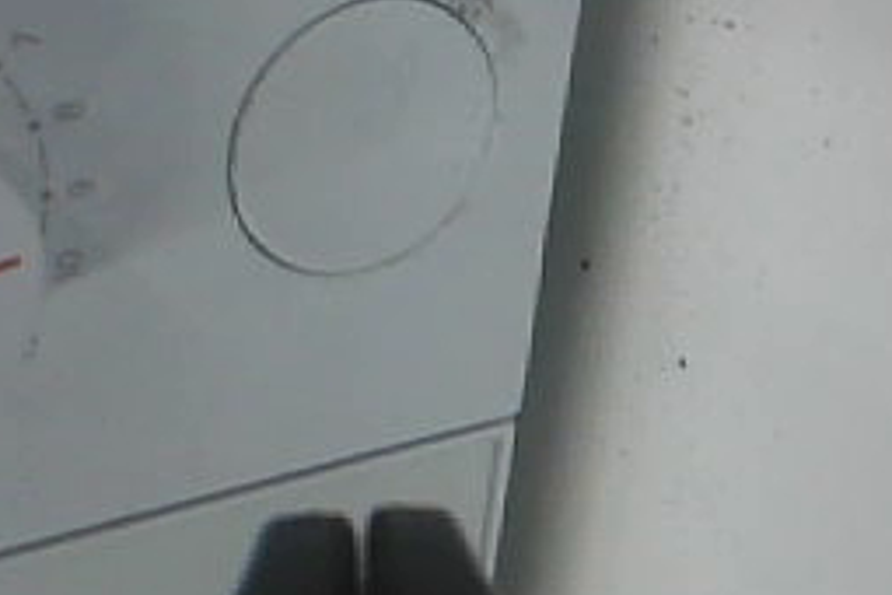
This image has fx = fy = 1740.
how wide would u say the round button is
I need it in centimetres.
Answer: 3.5 cm
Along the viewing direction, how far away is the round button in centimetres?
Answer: 19.8 cm
